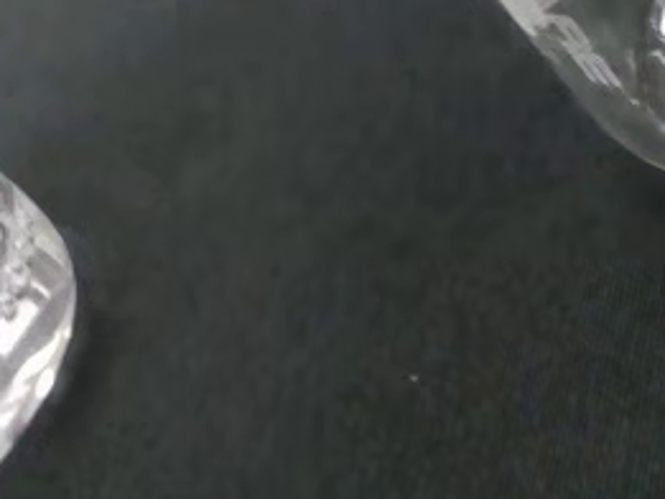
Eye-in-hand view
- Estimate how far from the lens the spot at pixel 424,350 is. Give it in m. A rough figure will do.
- 0.16 meters.
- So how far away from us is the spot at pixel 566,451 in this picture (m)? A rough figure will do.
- 0.14 meters.
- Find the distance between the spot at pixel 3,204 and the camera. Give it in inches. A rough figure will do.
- 8 inches.
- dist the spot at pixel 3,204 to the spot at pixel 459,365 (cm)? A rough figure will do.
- 7 centimeters.
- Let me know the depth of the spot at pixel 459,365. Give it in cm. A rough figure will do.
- 16 centimeters.
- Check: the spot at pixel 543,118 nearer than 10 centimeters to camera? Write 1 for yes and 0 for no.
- 0
